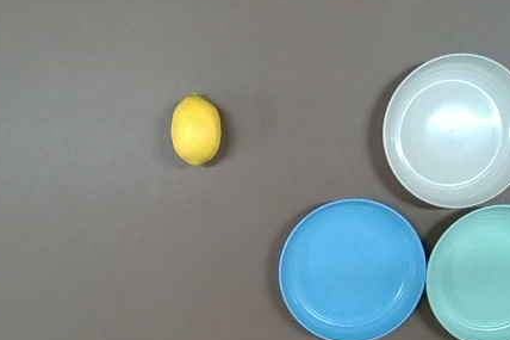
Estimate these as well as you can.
| true length of the lemon | 3.6 in |
| range the lemon at pixel (x=194, y=130) to the blue plate at pixel (x=353, y=260) | 10.8 in |
| the lemon span across | 2.4 in |
